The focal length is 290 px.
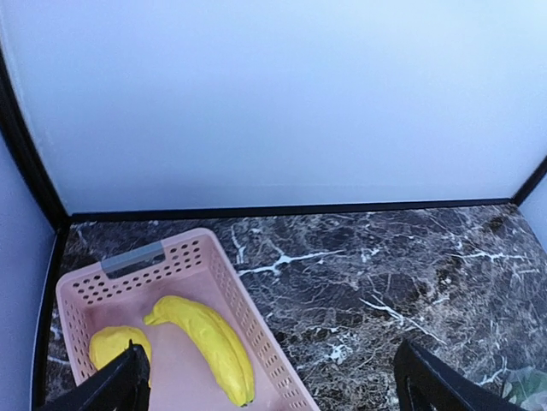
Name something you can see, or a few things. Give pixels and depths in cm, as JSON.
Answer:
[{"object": "yellow banana", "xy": [208, 347], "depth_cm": 28.0}, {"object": "basket", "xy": [255, 330], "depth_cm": 30.8}]

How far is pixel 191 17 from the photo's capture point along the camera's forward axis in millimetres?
269

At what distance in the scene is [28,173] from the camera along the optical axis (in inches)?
13.55

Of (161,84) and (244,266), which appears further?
(244,266)

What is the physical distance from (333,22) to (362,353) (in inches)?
16.95

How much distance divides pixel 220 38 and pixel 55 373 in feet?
1.536

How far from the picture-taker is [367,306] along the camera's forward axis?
408mm

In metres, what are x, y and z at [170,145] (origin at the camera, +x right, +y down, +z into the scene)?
(-0.136, -0.088, 0.397)

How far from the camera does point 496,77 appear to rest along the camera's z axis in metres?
0.371

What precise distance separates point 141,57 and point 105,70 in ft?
0.161

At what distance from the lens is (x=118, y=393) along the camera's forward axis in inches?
2.70

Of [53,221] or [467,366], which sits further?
[53,221]

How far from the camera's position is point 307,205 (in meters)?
0.541

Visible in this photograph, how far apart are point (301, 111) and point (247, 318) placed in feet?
0.912

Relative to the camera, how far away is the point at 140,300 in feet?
1.188

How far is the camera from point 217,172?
1.484 feet

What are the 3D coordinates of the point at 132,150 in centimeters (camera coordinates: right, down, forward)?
(-19.4, -8.2, 38.9)

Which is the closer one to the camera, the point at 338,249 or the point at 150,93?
the point at 150,93
